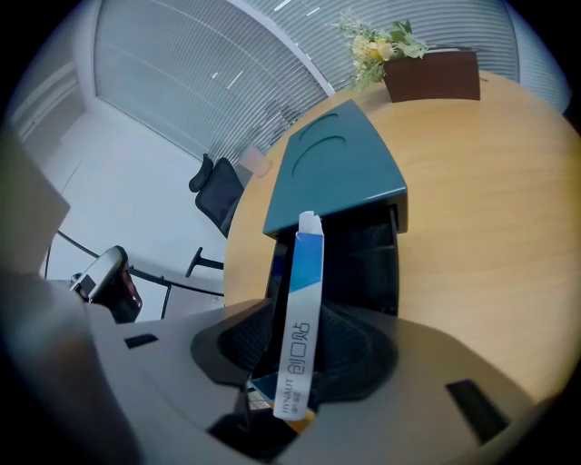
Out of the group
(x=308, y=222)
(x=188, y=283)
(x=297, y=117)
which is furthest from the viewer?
(x=188, y=283)

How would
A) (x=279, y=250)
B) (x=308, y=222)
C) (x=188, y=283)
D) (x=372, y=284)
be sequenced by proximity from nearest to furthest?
(x=372, y=284), (x=308, y=222), (x=279, y=250), (x=188, y=283)

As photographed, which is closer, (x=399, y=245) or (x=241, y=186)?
(x=399, y=245)

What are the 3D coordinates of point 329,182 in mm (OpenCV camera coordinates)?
(35, -48, 124)

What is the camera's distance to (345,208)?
0.102 metres

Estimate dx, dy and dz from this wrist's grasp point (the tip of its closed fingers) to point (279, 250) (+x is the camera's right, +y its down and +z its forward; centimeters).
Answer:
(-1.0, -3.1, 5.5)

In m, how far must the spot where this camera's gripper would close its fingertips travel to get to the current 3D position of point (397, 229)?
0.124

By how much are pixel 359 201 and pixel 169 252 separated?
1.343m

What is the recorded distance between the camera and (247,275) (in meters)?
0.270

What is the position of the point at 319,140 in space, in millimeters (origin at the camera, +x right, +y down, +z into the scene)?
(37, -132, 174)

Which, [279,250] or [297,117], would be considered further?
[297,117]

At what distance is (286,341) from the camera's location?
87 millimetres

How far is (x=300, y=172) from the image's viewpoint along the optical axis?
0.169 meters

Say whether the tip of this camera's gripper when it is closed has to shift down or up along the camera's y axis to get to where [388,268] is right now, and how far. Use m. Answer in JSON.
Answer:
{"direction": "up", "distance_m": 0.027}

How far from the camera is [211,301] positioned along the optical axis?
1121 mm

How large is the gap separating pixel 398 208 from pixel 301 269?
8.8 cm

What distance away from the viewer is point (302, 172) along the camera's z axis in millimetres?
164

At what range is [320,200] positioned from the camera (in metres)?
0.122

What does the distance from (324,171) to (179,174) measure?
1.322 m

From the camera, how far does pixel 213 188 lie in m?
0.936

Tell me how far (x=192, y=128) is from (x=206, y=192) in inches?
19.76

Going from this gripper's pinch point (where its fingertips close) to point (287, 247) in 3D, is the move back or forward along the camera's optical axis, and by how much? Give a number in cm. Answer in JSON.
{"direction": "forward", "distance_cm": 5.3}

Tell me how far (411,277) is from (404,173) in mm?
128

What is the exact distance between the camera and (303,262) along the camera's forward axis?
10.0 centimetres

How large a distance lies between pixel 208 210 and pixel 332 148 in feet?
3.801

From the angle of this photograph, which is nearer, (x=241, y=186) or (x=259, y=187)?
(x=259, y=187)

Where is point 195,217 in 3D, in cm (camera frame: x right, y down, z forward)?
(-84.4, -12.6, 103.4)
